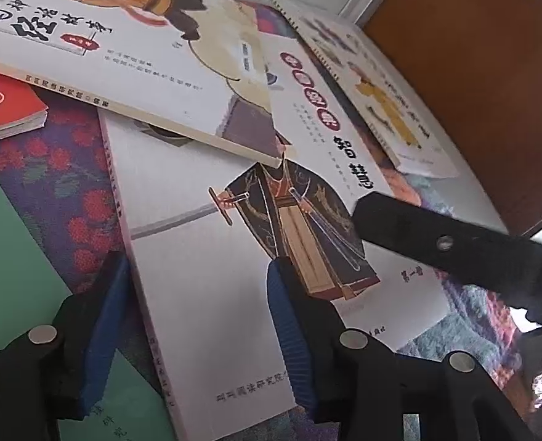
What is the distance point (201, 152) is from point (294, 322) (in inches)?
3.62

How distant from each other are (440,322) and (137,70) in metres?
0.205

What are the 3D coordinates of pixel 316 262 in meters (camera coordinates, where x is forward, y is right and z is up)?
(0.162, 0.020, -0.018)

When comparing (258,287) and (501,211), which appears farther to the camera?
(501,211)

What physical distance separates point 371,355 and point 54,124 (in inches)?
5.28

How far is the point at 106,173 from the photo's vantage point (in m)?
0.130

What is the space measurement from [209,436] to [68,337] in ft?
0.183

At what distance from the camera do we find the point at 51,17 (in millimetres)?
141

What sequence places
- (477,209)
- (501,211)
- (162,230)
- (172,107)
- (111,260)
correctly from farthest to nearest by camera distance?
1. (501,211)
2. (477,209)
3. (172,107)
4. (162,230)
5. (111,260)

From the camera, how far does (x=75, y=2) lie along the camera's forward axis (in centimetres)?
15.8

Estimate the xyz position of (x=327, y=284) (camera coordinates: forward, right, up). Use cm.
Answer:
(15.9, 2.4, -2.7)

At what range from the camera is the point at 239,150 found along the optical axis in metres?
0.161

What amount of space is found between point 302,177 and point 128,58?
10.2 centimetres

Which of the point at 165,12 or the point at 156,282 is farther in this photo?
the point at 165,12

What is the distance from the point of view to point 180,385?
0.103 metres

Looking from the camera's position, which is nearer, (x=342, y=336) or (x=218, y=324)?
(x=342, y=336)

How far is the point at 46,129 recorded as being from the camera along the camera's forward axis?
0.405 ft

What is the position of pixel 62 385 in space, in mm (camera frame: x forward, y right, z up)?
(61, -39, -34)

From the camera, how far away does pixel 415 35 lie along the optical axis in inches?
16.95

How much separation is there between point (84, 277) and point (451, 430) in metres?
0.107

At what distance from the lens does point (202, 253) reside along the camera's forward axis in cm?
13.2

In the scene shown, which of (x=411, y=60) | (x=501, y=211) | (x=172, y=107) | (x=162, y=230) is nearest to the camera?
(x=162, y=230)

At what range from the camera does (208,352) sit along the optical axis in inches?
4.49
